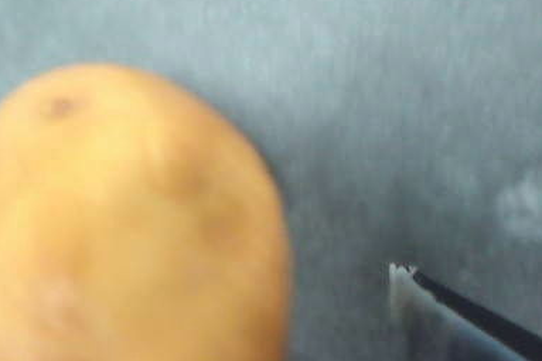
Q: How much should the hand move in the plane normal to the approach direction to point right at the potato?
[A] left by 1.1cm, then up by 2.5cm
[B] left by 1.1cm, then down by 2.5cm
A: A
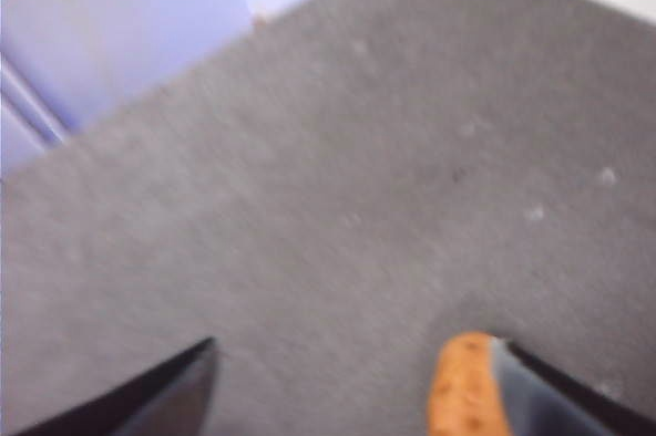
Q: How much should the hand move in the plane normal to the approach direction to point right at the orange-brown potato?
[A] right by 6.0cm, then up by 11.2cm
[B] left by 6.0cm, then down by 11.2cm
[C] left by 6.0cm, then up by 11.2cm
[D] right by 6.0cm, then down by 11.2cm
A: D
